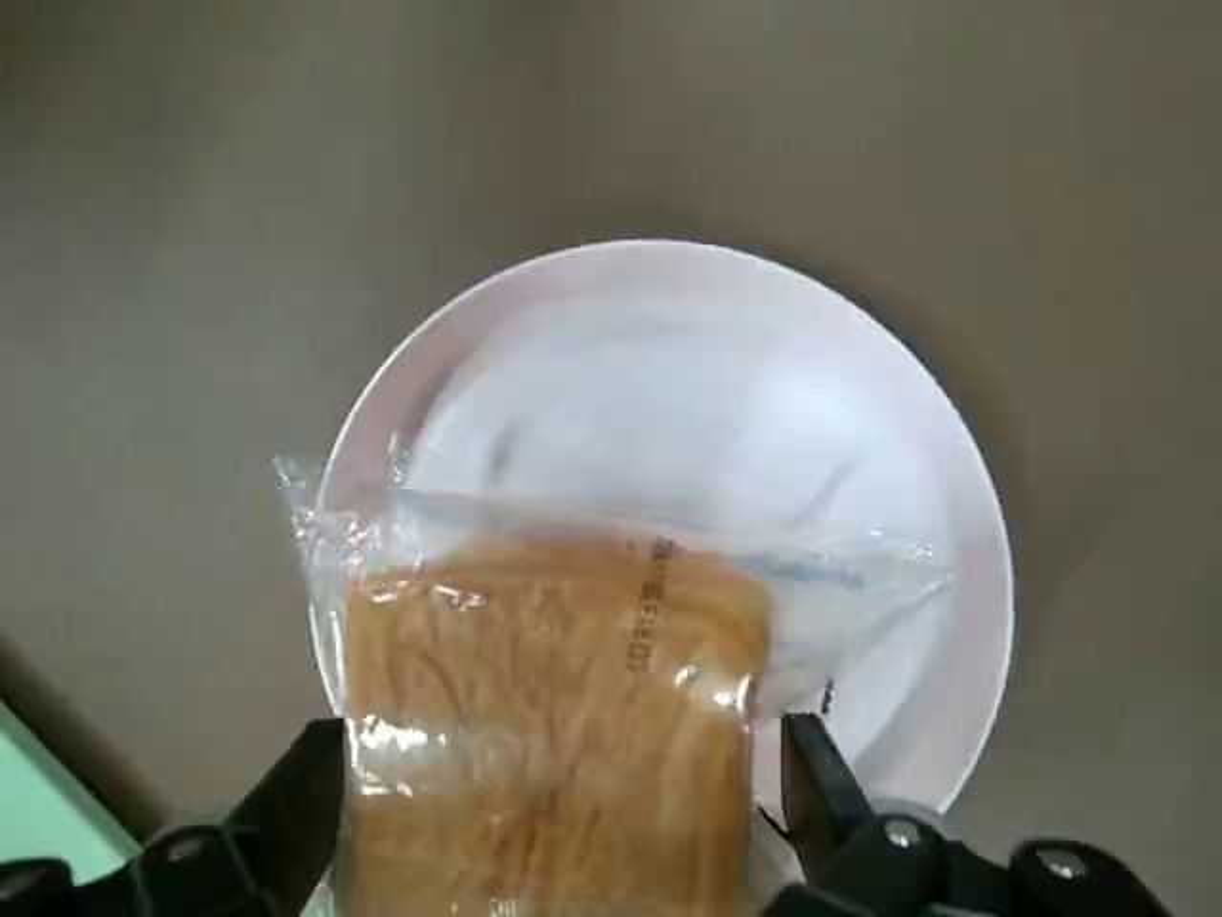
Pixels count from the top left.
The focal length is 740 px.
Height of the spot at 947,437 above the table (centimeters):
1.5
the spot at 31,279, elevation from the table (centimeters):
0.0
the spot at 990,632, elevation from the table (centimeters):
1.6
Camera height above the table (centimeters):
20.8
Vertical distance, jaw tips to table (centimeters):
5.8
